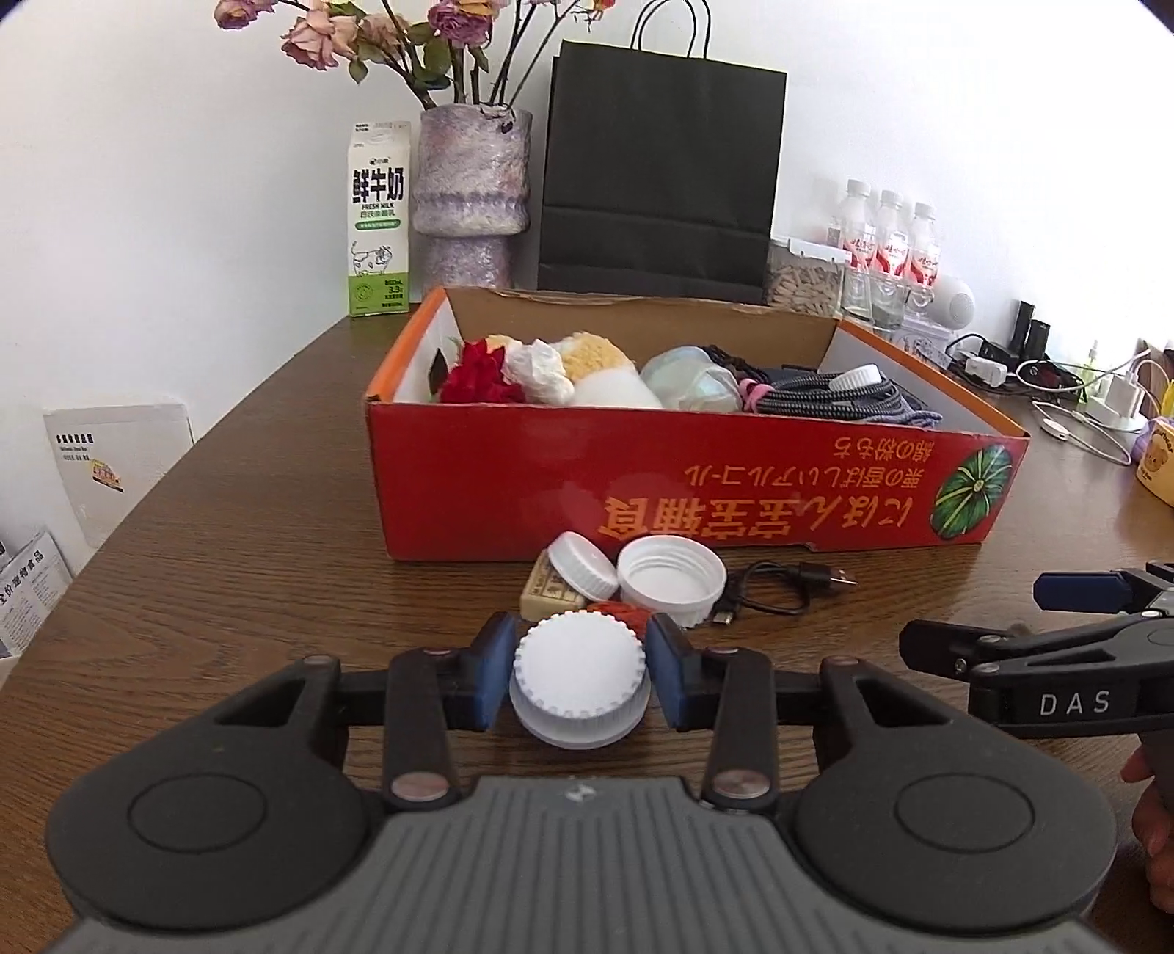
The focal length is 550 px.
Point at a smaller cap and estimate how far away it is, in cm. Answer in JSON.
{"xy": [584, 563], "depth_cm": 19.2}
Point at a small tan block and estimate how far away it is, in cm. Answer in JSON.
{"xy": [547, 591], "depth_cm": 19.3}
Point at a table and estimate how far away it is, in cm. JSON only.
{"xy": [243, 529], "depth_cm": 22.6}
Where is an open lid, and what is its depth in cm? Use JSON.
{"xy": [672, 580], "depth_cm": 20.1}
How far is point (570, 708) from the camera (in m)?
0.124
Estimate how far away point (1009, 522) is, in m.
0.286
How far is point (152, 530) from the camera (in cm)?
21.6
